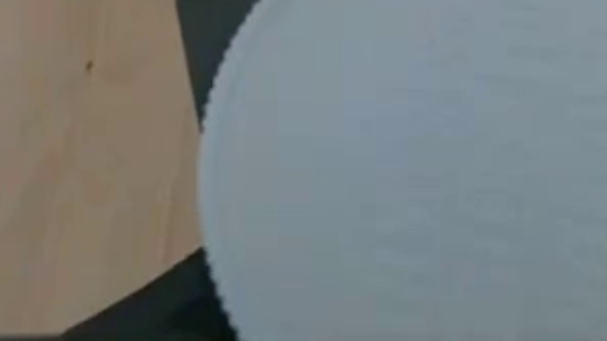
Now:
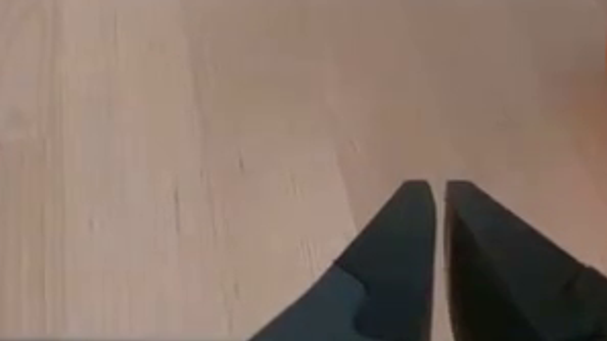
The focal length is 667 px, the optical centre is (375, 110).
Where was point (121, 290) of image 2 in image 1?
out of view
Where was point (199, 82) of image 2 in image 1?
hidden
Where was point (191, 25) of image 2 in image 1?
hidden
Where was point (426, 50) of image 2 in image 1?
out of view
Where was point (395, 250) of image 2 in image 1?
on the gripper
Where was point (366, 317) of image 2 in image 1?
on the gripper
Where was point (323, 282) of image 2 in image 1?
on the gripper
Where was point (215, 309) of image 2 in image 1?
out of view
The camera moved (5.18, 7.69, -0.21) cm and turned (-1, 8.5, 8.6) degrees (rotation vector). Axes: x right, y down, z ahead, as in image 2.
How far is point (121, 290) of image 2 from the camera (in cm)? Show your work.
Same point in image 1: out of view, so can't triangulate
Depth ≈ 20.4 cm
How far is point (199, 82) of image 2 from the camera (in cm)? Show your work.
Same point in image 1: hidden, so can't triangulate
Depth ≈ 25.3 cm
